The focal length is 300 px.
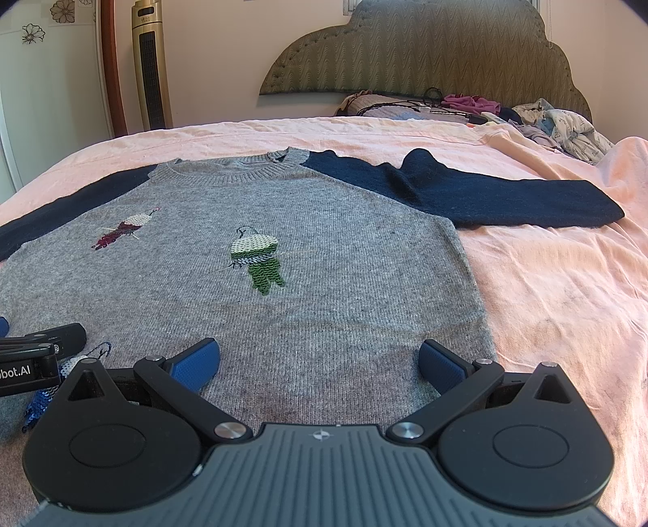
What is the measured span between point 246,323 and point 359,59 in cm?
136.0

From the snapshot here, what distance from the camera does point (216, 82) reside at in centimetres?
111.2

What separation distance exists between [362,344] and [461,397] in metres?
0.081

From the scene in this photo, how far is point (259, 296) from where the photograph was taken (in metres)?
0.173

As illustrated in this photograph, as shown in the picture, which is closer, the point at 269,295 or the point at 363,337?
the point at 363,337

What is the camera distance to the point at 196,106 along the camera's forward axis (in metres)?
1.170

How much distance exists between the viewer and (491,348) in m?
0.137

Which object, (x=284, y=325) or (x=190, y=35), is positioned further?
(x=190, y=35)

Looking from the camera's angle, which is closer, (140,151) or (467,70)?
(140,151)

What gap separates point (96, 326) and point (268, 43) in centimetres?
136.3

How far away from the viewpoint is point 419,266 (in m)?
0.192

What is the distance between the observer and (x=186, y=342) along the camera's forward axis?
0.474 feet

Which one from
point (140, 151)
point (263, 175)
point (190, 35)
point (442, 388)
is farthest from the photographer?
point (190, 35)

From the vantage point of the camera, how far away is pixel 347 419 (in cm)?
11.5

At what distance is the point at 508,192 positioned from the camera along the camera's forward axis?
0.956ft

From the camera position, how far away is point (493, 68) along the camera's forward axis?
3.534 ft

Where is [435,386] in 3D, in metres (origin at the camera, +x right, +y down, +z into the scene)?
(0.047, 0.046, 0.109)

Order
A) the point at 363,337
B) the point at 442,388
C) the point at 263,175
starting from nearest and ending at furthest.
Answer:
the point at 442,388 → the point at 363,337 → the point at 263,175

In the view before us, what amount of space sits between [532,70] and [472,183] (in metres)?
1.589

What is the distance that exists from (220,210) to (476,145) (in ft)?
1.499

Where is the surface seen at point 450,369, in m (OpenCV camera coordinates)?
(0.047, 0.035, 0.097)

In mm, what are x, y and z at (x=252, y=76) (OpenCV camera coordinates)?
(-300, -874, 1118)

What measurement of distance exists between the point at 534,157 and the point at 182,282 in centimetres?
52.2
